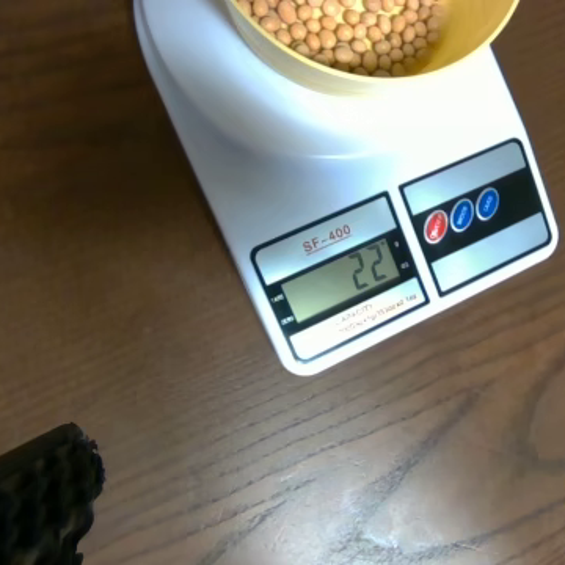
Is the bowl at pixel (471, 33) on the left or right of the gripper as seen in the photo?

Going by the photo, right.

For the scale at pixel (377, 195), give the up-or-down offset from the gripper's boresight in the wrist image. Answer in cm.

0.7 centimetres up in the tool frame.

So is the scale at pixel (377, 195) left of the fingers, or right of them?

Looks like right.

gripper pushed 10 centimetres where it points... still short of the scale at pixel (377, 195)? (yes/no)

yes

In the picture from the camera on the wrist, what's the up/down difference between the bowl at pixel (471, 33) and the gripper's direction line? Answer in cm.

Moving 7.2 centimetres up aligns it.

